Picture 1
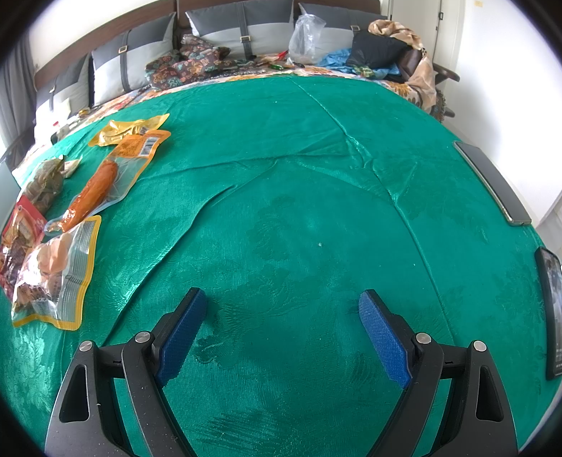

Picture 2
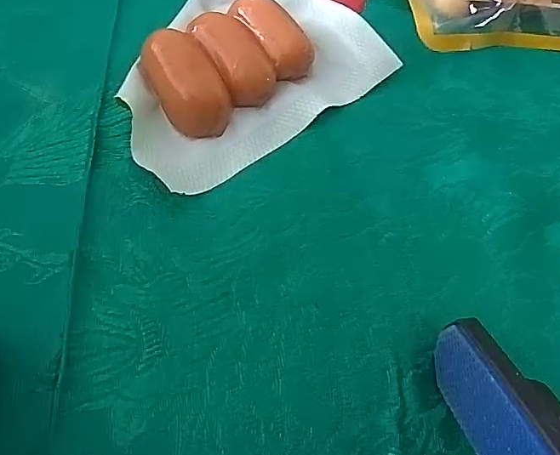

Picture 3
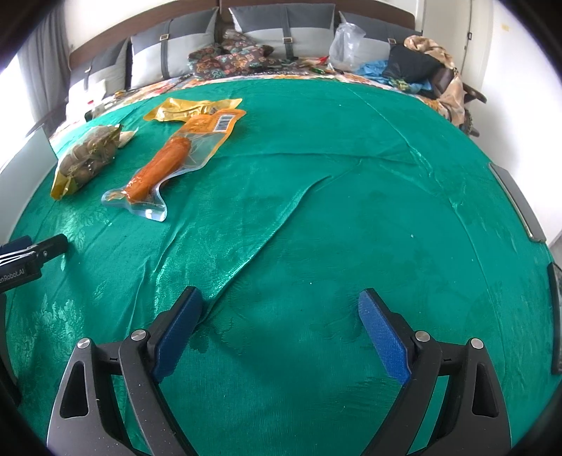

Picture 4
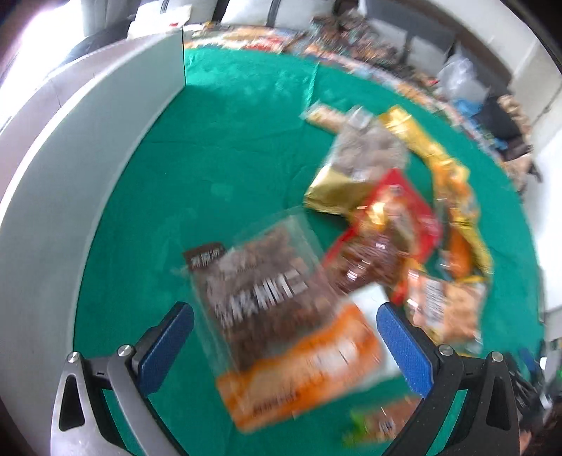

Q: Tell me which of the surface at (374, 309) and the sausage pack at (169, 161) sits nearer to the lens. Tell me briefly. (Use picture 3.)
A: The surface at (374, 309) is in front.
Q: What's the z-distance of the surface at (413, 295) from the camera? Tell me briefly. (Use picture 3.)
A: Looks like 4.6 inches.
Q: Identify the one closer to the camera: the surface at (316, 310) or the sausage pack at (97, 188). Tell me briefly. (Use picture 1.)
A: I'd say the surface at (316, 310).
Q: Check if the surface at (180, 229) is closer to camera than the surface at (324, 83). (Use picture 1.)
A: yep
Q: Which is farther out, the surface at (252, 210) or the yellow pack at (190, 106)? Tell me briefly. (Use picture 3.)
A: It's the yellow pack at (190, 106).
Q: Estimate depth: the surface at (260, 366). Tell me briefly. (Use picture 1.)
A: 3.8 inches.
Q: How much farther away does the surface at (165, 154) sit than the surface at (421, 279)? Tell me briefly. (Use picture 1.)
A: About 3.8 inches further away.
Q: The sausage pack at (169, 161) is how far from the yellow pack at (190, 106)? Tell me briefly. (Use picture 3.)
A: That's roughly 6.2 inches.
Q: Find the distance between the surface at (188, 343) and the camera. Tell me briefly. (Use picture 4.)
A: It's about 5.0 inches away.
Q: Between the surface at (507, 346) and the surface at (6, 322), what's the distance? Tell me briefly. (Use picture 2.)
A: Close to 5.0 inches.
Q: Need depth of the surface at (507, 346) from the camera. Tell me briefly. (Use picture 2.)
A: Approximately 5.0 inches.
